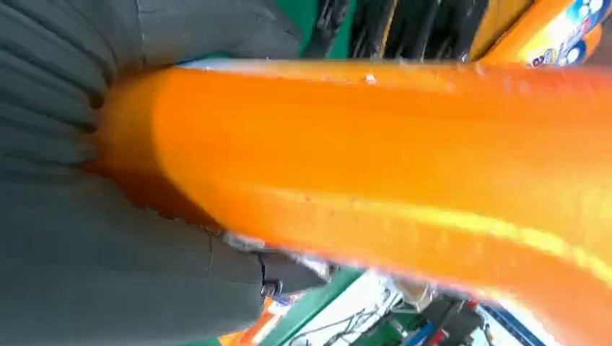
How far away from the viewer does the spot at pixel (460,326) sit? 51.2 in, roughly.
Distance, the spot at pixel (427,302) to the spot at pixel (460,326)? About 26.7 in.
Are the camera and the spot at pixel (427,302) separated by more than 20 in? yep
